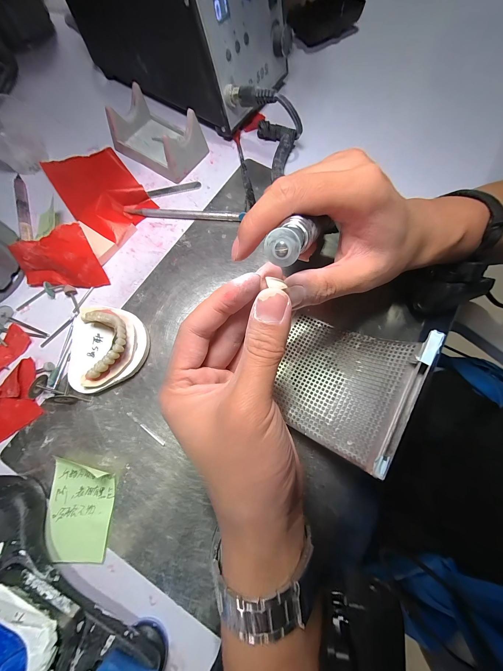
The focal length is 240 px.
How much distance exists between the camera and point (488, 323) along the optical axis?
432 mm

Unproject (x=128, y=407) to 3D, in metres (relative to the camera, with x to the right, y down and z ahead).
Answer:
(-0.109, 0.064, 0.211)

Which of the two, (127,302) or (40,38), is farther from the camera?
(40,38)

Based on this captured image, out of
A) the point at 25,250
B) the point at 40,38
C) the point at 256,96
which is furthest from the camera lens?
the point at 40,38

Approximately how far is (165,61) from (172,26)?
0.125 feet

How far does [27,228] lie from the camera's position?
0.831ft

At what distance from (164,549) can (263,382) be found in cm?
17.4

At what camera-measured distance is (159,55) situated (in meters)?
0.263

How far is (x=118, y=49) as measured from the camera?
28.3cm

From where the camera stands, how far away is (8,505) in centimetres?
17.0

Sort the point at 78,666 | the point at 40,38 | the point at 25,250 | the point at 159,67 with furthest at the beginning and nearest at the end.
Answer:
the point at 40,38 → the point at 159,67 → the point at 25,250 → the point at 78,666

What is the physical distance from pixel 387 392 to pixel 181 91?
1.299 feet

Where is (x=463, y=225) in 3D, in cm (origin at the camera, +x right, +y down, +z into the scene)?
(15.6, -8.1, 17.4)

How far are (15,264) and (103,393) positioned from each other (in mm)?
160

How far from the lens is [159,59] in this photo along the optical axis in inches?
10.53

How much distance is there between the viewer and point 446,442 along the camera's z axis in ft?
0.975

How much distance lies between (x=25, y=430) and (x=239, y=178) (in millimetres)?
336

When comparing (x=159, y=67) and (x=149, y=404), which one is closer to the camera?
(x=149, y=404)

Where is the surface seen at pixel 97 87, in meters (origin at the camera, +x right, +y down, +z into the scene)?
(-0.227, -0.366, 0.350)

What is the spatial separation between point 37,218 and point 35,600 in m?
0.335

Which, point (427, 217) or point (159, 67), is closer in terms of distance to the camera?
point (427, 217)

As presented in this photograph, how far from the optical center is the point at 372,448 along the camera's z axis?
15.3cm

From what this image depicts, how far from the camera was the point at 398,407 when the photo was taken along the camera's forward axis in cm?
15.7
